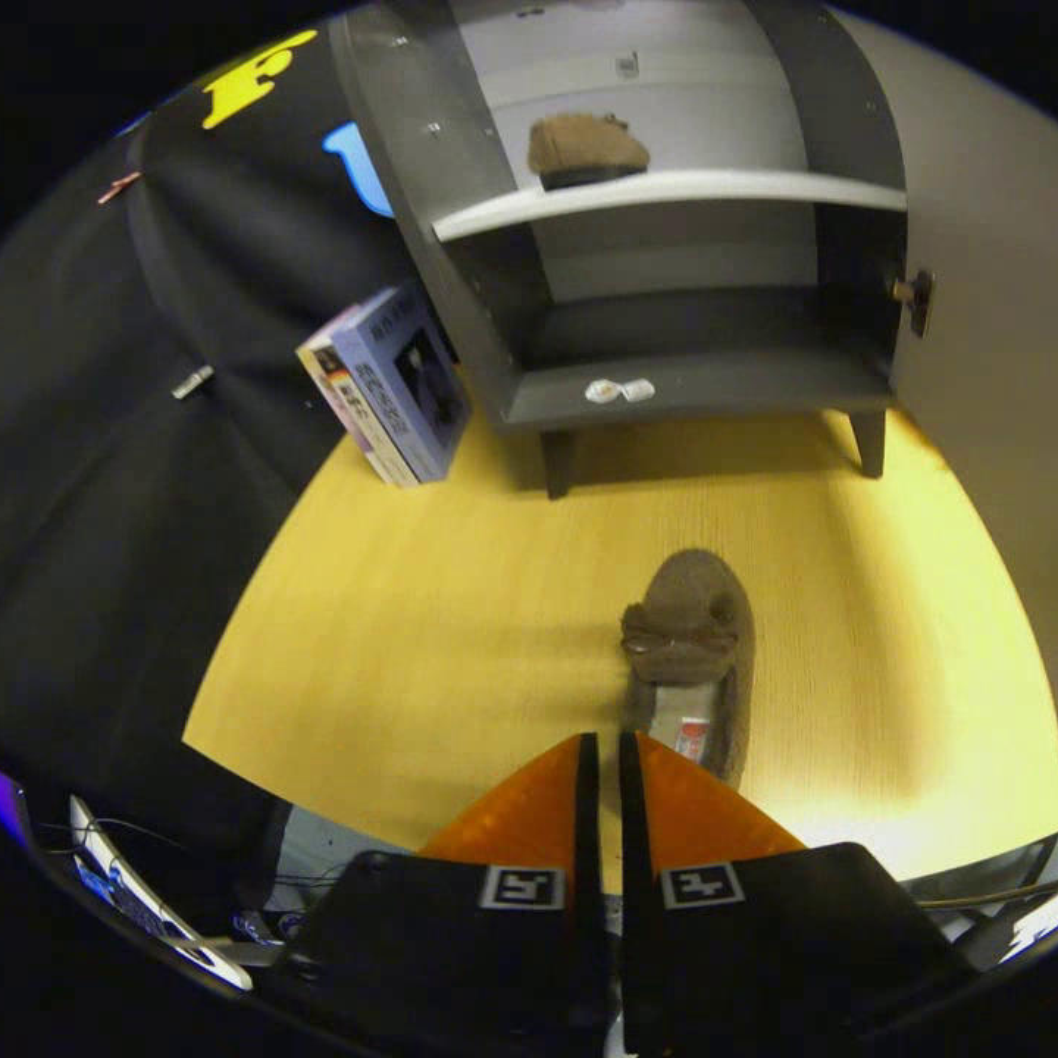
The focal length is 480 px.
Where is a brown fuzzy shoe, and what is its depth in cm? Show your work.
Position in the image: (686, 626)
Edges: (632, 668), (751, 668)
Size in pixels = 751 - 632 = 119 px
True size ≈ 7.8 cm
Depth = focal length × true size / size in pixels = 480 × 7.8 / 119 = 31.5 cm
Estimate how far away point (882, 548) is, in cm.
38.4
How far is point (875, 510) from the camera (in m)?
0.412
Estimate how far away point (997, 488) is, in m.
0.208
